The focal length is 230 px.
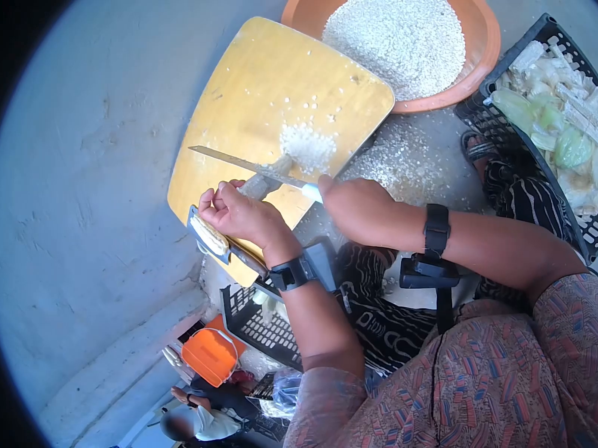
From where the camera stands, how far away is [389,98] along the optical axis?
0.311 m

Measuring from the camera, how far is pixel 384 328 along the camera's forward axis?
34.2 centimetres

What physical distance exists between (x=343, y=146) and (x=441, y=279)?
26.3 centimetres

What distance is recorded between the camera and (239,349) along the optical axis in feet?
3.661

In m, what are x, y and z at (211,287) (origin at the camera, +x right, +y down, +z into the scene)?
(-0.512, 0.351, 1.215)

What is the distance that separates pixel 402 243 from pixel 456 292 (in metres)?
0.647

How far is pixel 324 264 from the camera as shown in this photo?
0.277 metres

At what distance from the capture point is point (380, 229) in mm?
235

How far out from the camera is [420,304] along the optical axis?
0.702 metres

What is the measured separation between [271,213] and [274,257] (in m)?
0.057

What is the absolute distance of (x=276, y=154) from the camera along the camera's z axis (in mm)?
434

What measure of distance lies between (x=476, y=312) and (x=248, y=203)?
0.368 m

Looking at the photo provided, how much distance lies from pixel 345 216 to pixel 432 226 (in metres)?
0.100

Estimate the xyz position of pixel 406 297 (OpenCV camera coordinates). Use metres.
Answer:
(0.374, 0.258, 0.714)

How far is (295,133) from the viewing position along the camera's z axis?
401 mm

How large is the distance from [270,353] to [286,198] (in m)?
0.598

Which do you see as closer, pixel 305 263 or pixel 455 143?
pixel 305 263

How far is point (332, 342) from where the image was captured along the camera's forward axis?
27.2cm

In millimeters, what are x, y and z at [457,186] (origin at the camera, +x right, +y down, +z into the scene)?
(449, -117, 541)
